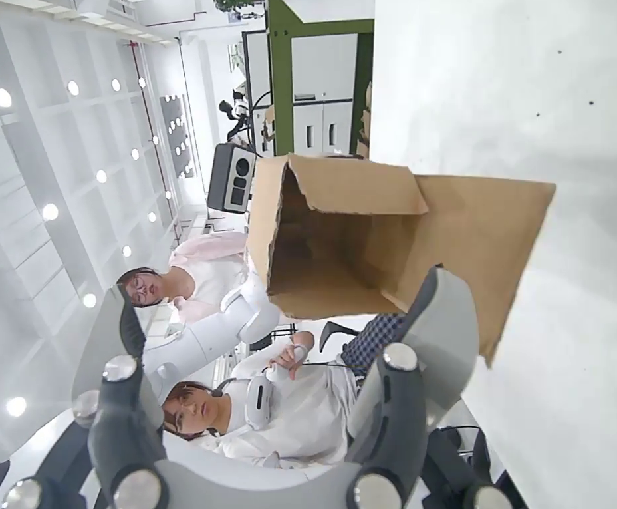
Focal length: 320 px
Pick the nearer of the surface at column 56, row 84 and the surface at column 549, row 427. the surface at column 549, row 427
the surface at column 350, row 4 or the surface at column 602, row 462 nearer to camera the surface at column 602, row 462
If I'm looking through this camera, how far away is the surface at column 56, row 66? ~4.22 m
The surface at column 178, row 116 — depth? ~6.62 m
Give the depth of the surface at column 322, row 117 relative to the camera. ~1.78 m
